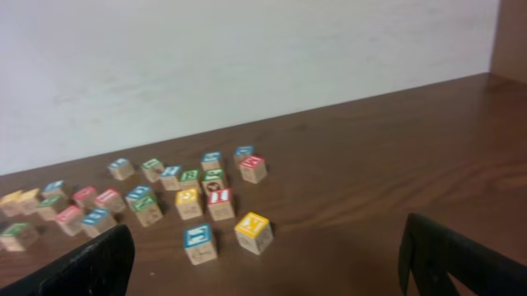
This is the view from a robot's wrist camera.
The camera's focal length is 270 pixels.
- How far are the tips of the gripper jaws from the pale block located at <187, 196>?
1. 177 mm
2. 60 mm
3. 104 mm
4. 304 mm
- 4. 304 mm
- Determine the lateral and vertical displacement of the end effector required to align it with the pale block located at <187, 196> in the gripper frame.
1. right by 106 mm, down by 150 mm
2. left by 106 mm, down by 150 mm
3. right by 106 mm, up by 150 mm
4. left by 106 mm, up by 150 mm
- 2. left by 106 mm, down by 150 mm
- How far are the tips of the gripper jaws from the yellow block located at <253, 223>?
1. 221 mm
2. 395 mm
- 1. 221 mm
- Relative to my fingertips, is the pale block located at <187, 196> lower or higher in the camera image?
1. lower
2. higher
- 2. higher
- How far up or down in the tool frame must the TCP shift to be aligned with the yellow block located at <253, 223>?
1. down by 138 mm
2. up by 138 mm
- 1. down by 138 mm
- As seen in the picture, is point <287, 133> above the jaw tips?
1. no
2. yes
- 2. yes
